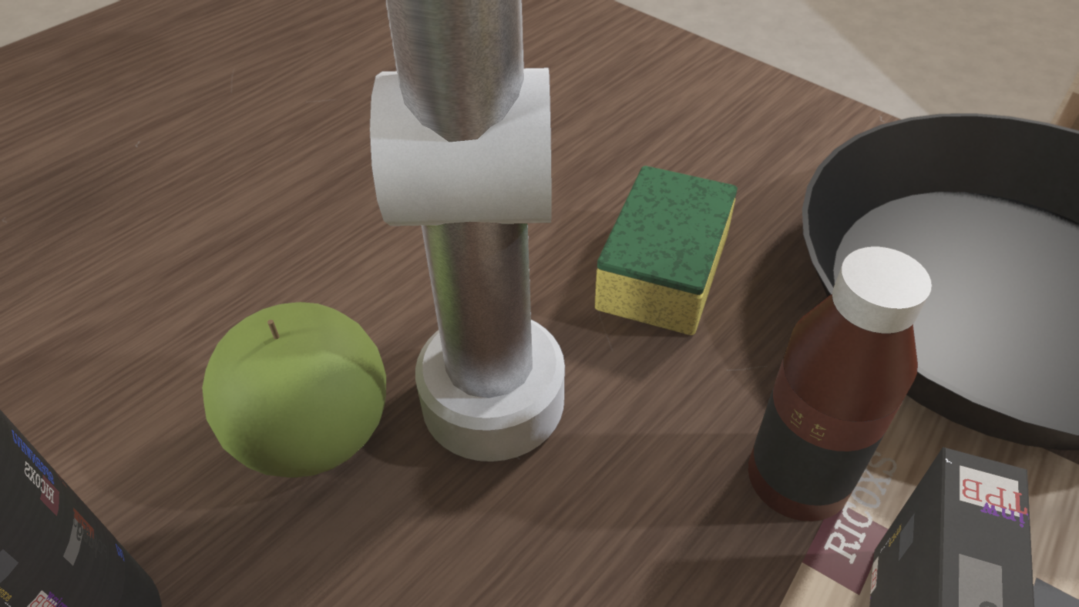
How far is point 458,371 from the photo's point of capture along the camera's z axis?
365 millimetres

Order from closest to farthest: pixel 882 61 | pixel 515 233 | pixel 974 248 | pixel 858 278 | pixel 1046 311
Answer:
pixel 858 278, pixel 515 233, pixel 1046 311, pixel 974 248, pixel 882 61

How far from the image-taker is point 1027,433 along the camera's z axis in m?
0.365

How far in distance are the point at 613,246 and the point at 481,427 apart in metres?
0.129

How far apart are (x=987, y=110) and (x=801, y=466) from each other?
2244 millimetres

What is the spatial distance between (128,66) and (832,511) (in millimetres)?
604

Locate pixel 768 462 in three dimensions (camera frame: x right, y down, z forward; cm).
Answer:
(10.1, 7.0, 35.4)

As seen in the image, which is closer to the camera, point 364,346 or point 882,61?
point 364,346

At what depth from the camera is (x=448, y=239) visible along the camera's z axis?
30.0 cm

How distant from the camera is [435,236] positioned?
304mm

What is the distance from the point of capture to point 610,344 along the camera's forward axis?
43.7 centimetres

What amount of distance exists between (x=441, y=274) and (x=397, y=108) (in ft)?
0.246

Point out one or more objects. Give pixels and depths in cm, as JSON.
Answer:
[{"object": "bottle", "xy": [839, 386], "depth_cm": 29.6}]

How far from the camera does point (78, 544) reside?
0.916 ft

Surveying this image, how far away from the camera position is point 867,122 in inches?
22.47

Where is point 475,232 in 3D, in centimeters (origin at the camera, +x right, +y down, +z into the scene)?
(-2.4, -2.6, 29.5)

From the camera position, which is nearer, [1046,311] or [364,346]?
[364,346]

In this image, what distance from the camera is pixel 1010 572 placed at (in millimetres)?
259
